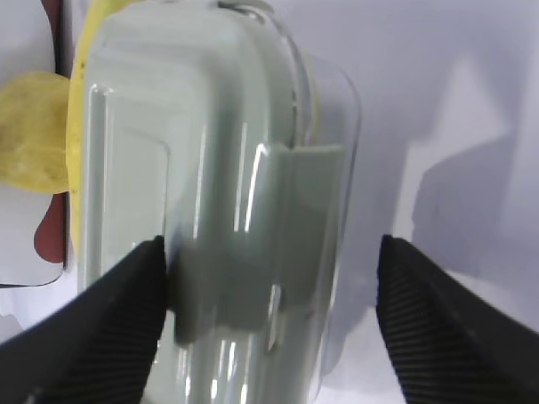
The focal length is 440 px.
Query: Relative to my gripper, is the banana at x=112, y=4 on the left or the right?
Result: Left.
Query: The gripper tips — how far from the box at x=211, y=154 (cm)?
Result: 4.2 centimetres.
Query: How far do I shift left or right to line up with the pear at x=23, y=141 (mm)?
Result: 131 millimetres left.
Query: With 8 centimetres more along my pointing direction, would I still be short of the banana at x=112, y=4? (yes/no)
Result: Yes.
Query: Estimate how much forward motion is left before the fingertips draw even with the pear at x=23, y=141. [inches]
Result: 5.0 inches.
